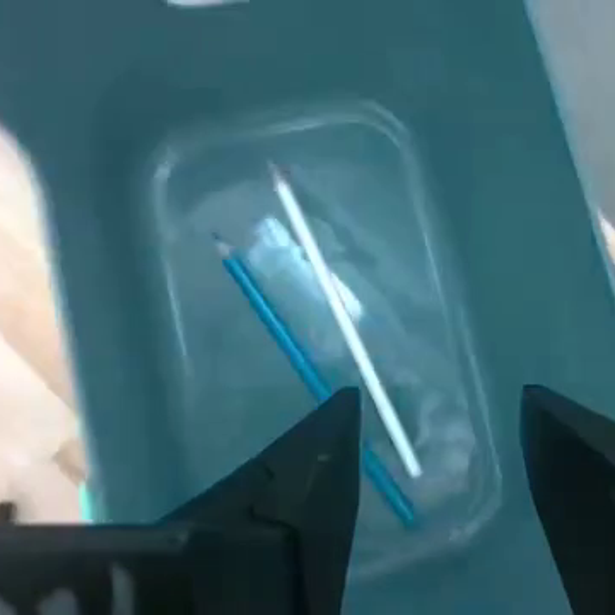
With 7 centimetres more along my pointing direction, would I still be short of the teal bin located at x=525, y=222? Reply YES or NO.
YES
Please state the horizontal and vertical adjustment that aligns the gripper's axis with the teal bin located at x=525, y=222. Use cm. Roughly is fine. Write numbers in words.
Right by four centimetres; up by one centimetre
